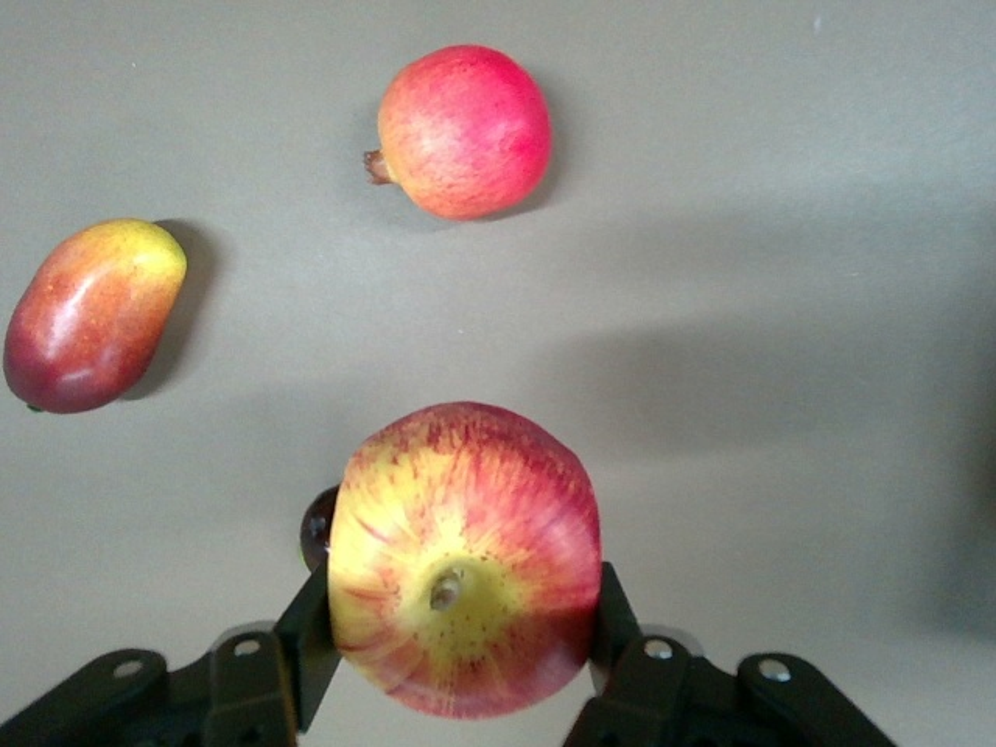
Edge to edge, the apple located at [464, 543] spans six centimetres.
The apple located at [464, 543] appears at a camera distance of thirteen centimetres.
